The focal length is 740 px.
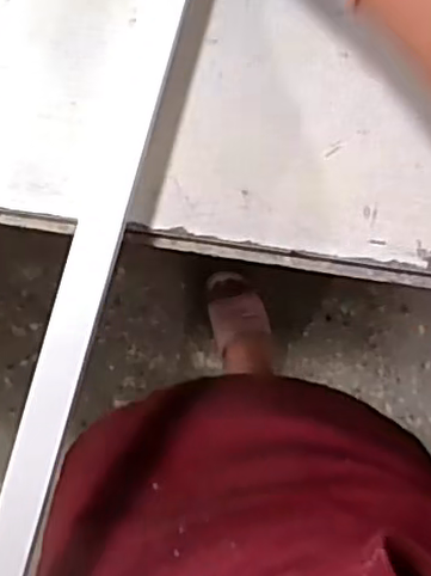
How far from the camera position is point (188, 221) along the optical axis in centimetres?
48.7

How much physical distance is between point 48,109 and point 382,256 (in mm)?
243

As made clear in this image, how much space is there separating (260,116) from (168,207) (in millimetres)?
88

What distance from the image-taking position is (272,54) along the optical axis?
0.496 meters

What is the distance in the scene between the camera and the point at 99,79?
1.581 ft

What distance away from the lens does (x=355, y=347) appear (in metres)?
1.360

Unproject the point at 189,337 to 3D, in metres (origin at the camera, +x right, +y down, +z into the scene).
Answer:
(-0.049, 0.086, 1.334)

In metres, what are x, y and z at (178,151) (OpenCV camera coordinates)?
(-0.025, -0.092, 0.489)

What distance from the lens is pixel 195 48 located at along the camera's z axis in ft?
1.602

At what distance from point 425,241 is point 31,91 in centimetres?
28.1

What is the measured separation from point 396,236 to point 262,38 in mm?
161

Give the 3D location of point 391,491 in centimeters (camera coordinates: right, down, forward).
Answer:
(11.6, 13.5, 51.8)

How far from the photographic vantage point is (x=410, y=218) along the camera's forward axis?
0.502 m

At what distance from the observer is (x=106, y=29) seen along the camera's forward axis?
1.579 ft

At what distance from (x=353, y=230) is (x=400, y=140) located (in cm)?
6.8

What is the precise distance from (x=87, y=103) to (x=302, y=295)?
899 millimetres

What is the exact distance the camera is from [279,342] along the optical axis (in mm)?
1334

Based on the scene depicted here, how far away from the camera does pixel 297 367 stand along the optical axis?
52.77 inches
